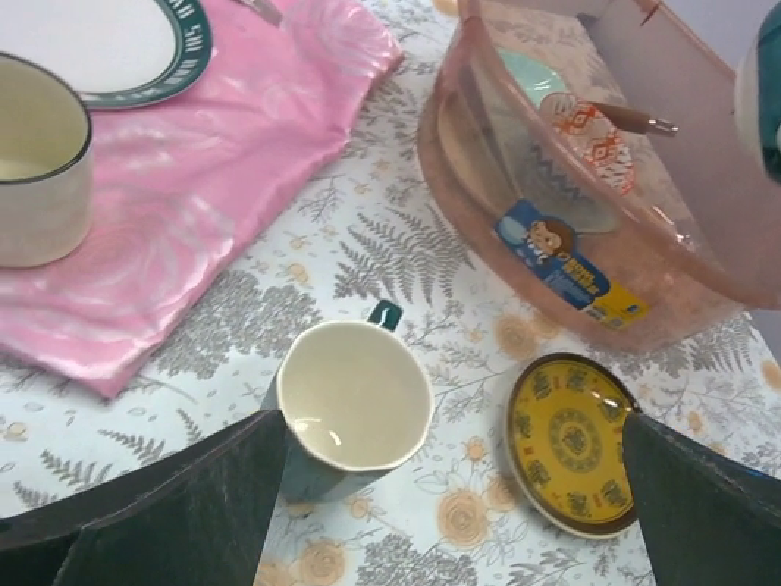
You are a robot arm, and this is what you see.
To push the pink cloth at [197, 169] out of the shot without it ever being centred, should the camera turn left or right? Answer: right
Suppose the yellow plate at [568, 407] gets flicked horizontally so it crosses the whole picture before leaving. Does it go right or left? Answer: left
